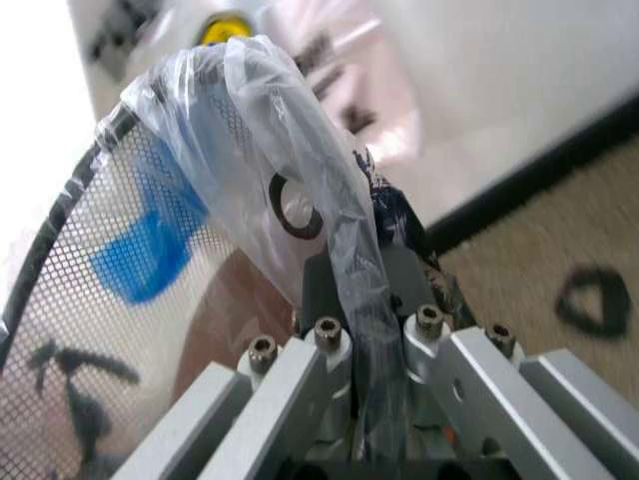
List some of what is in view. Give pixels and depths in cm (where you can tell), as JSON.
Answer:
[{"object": "mesh", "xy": [101, 301]}, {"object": "garbage bag", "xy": [251, 111], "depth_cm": 11.6}]

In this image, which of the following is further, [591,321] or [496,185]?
[496,185]

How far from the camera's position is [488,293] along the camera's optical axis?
42.7 centimetres

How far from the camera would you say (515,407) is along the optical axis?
63 millimetres

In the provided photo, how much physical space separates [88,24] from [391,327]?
34.5 cm

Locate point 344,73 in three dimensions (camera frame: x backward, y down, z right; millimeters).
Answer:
(-312, -122, 27)

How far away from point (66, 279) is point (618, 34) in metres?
0.507

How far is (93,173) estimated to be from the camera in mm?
174

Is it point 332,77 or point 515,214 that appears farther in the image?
point 515,214

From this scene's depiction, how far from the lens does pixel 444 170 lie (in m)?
0.419

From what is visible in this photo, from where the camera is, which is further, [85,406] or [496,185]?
[496,185]

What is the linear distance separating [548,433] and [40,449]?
241 millimetres

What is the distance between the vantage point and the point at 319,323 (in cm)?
9.1

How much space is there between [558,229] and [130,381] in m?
0.471

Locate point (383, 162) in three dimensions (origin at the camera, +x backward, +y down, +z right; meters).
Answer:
(-0.357, -0.065, 0.073)

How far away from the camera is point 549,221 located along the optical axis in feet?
1.349

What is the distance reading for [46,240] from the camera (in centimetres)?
17.8

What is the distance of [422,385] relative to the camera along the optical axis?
0.090 m
